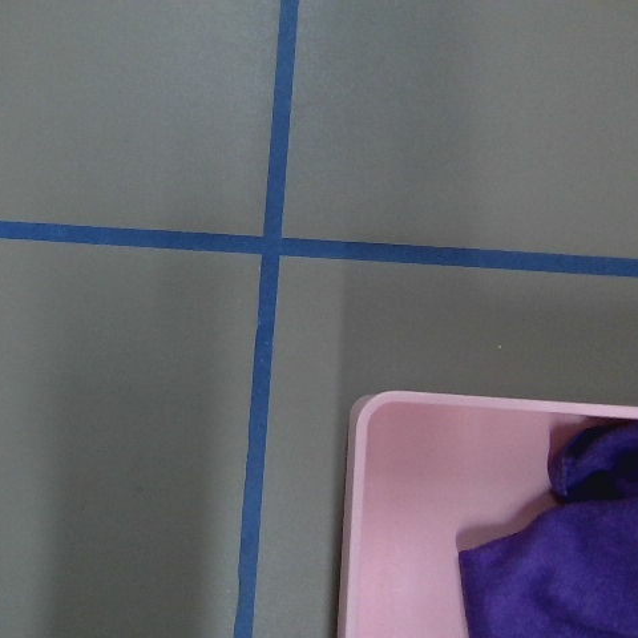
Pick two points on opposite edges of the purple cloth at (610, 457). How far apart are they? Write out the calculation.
Actual size ≈ 3.5 cm
Opposite edges: (607, 425), (614, 497)
Size in the image = √((614 − 607)² + (497 − 425)²) = 72 px
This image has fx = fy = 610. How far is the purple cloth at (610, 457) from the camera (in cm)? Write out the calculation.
Depth = focal length × actual size ÷ size in the image = 610 × 3.5 ÷ 72 = 29.7 cm
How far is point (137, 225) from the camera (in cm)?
34.7
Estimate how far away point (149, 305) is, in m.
0.344
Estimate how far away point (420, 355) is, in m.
0.335
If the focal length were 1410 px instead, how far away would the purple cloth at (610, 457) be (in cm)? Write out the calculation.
Depth = focal length × actual size ÷ size in the image = 1410 × 3.5 ÷ 72 = 68.5 cm
